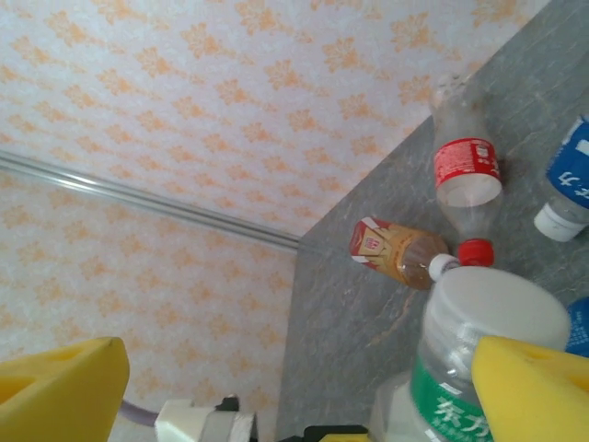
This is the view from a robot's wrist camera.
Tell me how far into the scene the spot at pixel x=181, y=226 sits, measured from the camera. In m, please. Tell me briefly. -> 0.918 m or so.
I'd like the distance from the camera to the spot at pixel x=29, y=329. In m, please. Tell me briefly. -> Roughly 0.714 m.
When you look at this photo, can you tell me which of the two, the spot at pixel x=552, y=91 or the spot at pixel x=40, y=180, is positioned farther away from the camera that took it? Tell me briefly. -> The spot at pixel x=40, y=180 is more distant.
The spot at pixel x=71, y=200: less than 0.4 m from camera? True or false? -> False.
